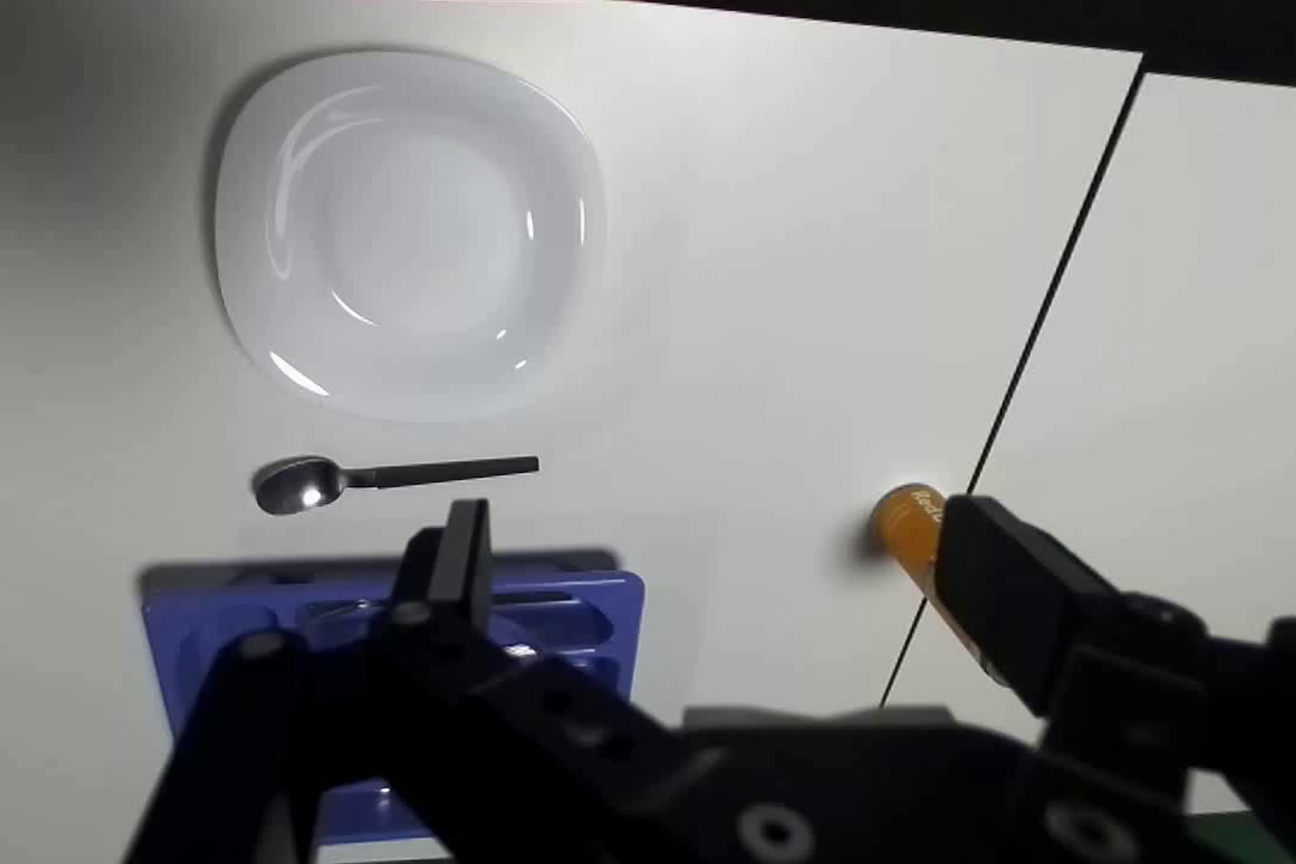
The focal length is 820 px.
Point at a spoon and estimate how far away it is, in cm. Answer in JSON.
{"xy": [444, 471], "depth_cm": 57.0}
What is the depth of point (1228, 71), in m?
0.508
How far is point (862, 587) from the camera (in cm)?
68.1
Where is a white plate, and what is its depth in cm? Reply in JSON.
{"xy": [420, 228], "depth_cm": 49.1}
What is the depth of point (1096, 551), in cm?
69.4
